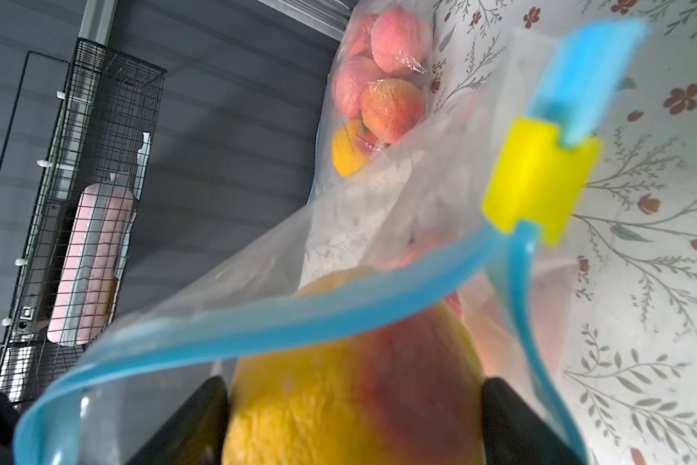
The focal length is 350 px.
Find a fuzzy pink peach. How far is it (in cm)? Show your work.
Position in the image: (399, 33)
Edges: (370, 40), (431, 40)
Span in pixels = 431 - 370 = 61 px
True span ~ 6.8 cm
Depth = focal length * true span / span in pixels = 350 * 6.8 / 61 = 39.0 cm
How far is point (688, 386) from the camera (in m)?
0.180
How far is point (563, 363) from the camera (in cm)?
23.2
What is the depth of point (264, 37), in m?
0.631
